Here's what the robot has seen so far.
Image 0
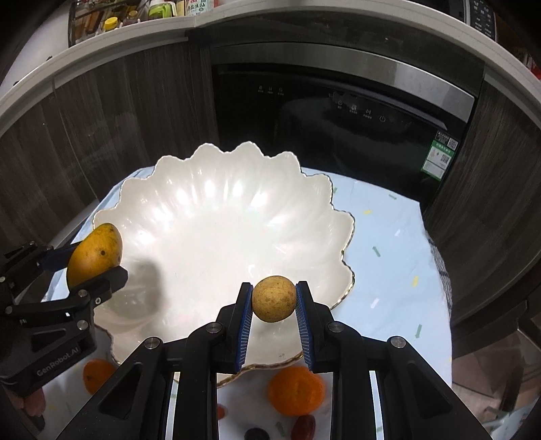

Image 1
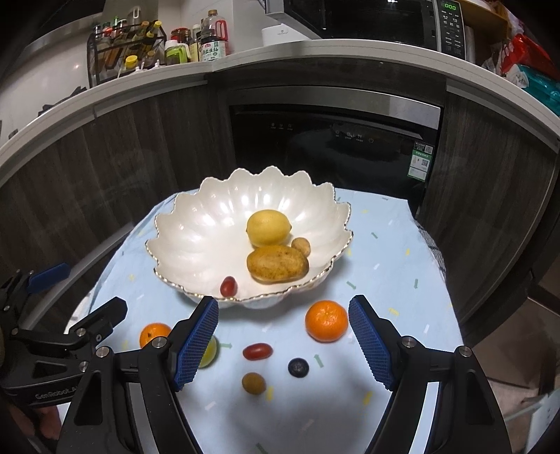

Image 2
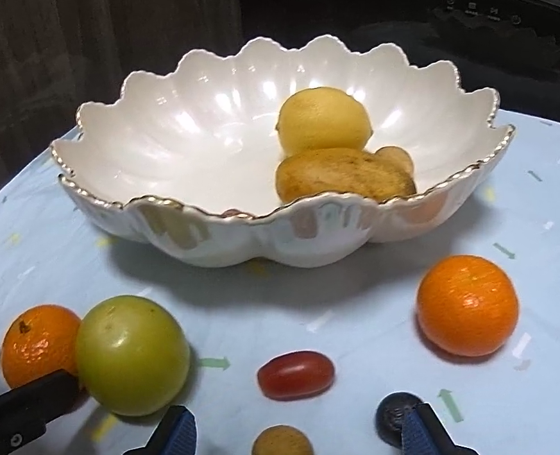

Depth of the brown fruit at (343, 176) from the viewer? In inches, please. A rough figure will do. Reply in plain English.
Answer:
8 in or so.
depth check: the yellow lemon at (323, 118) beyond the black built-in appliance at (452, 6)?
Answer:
No
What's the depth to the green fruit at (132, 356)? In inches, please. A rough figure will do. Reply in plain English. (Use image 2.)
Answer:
Maybe 5 in.
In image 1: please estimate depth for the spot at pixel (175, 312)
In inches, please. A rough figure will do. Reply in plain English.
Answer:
Estimated at 10 in.
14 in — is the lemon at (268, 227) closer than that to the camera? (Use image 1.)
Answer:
Yes
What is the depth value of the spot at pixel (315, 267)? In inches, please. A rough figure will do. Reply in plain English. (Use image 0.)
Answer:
That's 8 in.
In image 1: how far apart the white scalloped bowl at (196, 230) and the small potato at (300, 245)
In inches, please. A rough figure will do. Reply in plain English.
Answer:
Straight line: 7 in.
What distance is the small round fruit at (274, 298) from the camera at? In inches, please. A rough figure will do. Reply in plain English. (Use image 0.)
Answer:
The small round fruit at (274, 298) sits about 4 in away.
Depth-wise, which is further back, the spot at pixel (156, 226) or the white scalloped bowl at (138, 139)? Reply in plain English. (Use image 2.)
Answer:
It would be the white scalloped bowl at (138, 139).
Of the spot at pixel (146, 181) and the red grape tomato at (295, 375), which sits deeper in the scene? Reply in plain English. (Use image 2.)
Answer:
The spot at pixel (146, 181), it's more distant.
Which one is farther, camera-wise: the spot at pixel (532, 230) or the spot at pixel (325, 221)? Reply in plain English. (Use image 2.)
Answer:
The spot at pixel (532, 230) is deeper.
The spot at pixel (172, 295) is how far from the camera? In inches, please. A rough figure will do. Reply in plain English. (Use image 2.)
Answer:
8 in from the camera.
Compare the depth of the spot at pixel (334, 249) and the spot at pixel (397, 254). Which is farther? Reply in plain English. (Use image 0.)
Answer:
My answer is the spot at pixel (397, 254).
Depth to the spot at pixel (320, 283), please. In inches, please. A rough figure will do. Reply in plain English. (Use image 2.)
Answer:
It's about 8 in away.
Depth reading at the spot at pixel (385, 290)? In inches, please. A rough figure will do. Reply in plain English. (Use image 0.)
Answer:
The depth is 8 in.
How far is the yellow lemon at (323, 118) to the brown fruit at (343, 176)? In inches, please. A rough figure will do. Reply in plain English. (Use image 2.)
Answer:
It comes to 2 in.
